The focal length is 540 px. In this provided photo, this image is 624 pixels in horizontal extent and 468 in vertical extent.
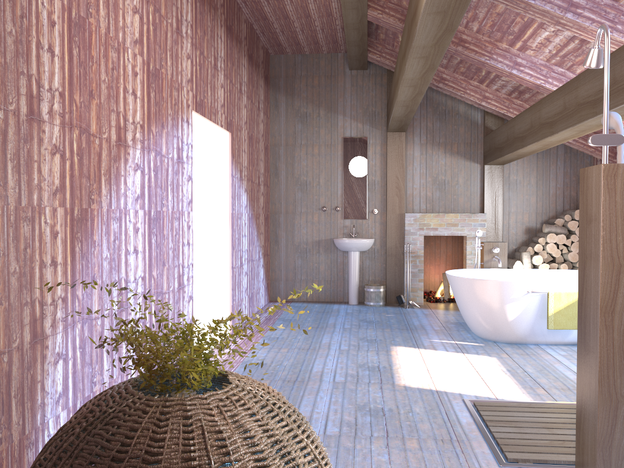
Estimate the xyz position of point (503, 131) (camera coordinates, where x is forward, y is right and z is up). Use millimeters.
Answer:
(6614, 2338, 1249)

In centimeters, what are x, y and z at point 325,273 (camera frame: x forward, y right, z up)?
(798, 19, -59)

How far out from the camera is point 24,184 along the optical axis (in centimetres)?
235

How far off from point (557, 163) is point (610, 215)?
576 centimetres

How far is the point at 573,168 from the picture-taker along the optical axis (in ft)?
24.9

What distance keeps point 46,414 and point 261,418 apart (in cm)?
153

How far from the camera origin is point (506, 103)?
6972mm

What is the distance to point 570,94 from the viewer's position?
14.6 feet

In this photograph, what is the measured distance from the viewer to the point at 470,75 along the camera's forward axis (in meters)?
6.86

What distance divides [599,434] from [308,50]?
655 cm

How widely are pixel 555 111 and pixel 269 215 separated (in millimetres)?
4276

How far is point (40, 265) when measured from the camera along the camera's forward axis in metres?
2.46

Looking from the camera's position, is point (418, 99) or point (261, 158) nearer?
point (418, 99)

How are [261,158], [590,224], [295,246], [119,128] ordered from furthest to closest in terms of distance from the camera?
[295,246] → [261,158] → [119,128] → [590,224]

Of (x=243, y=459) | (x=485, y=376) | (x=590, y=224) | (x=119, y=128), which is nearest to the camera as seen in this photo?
(x=243, y=459)

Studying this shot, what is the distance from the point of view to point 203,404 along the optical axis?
1.45m

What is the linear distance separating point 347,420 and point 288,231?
488 centimetres

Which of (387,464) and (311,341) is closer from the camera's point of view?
(387,464)

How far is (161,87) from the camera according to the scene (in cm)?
387

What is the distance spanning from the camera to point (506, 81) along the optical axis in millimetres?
6488

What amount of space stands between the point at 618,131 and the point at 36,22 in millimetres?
2766

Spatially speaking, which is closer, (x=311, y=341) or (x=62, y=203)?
(x=62, y=203)

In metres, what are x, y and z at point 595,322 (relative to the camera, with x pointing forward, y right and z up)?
(2.43, 1.27, -0.40)
